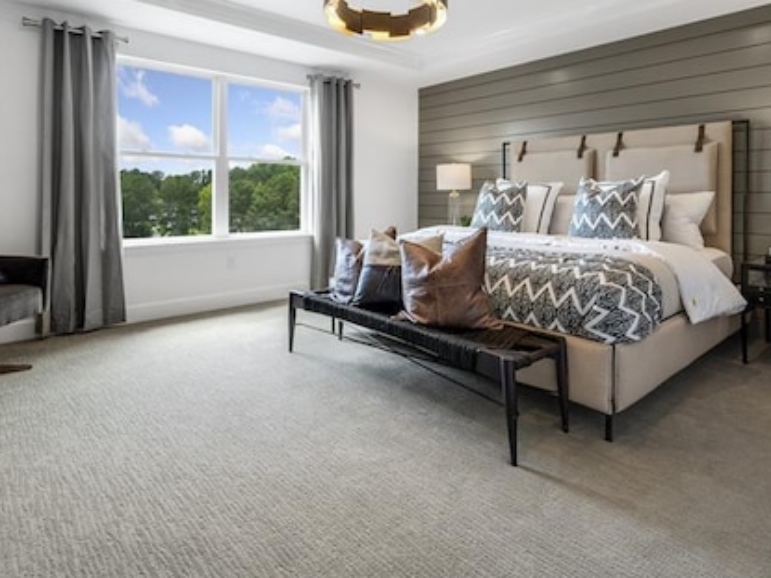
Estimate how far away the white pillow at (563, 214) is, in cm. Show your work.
Endpoints: (566, 194), (557, 234)
Real span ≈ 34.2 cm
Apparent span = √((566 − 557)² + (234 − 194)²) = 41 px
Focal length ≈ 510 px
Depth = focal length × real span / apparent span = 510 × 34.2 / 41 = 425.4 cm
